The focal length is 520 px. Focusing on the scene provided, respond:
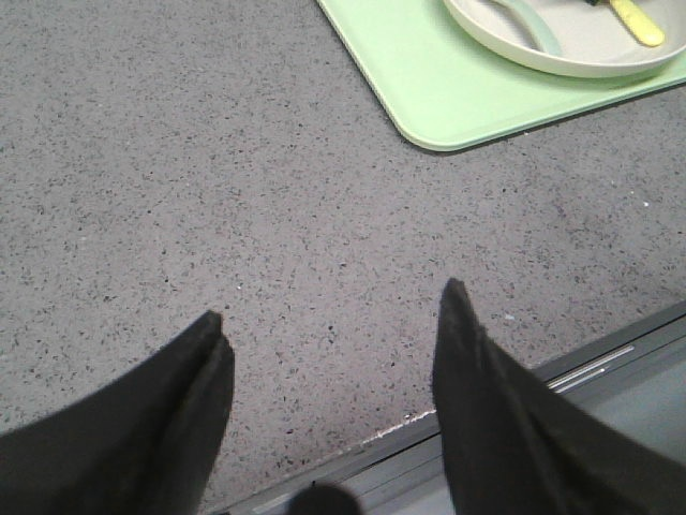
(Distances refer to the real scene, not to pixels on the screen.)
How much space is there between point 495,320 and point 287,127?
0.197 meters

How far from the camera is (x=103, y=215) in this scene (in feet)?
1.093

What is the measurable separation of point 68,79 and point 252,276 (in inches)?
8.86

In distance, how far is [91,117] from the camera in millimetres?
379

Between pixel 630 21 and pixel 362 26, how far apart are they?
0.231 m

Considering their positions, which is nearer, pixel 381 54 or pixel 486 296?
pixel 486 296

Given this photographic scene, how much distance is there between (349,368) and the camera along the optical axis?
28.6 centimetres

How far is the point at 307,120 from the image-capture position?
38.8 centimetres

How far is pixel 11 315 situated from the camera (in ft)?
0.961

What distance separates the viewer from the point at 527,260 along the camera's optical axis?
0.330 metres

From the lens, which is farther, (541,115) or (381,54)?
(381,54)

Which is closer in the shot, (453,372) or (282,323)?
(453,372)

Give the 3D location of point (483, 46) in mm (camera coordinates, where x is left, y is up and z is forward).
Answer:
(-117, 156, 441)

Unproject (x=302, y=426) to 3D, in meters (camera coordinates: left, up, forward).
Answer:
(0.021, -0.098, 0.268)

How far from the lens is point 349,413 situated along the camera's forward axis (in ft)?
0.894

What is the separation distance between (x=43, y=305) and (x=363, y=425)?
7.48 inches

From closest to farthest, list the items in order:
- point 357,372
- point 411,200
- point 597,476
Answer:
point 597,476 < point 357,372 < point 411,200

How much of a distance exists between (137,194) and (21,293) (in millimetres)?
87

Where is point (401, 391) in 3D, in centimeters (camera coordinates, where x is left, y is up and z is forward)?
(-3.1, -8.4, 28.0)

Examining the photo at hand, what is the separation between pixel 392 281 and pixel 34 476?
26.5 centimetres

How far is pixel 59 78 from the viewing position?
1.311 feet

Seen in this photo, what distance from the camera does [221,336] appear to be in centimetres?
10.4

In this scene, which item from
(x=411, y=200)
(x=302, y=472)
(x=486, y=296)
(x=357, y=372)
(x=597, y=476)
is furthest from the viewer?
(x=411, y=200)
